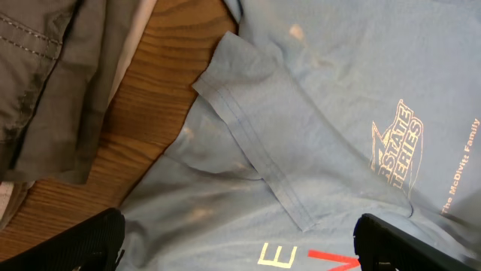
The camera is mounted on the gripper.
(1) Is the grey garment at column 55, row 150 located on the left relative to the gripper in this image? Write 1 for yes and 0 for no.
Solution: 1
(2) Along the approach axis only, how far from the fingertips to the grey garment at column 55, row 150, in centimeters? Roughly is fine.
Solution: Roughly 4cm.
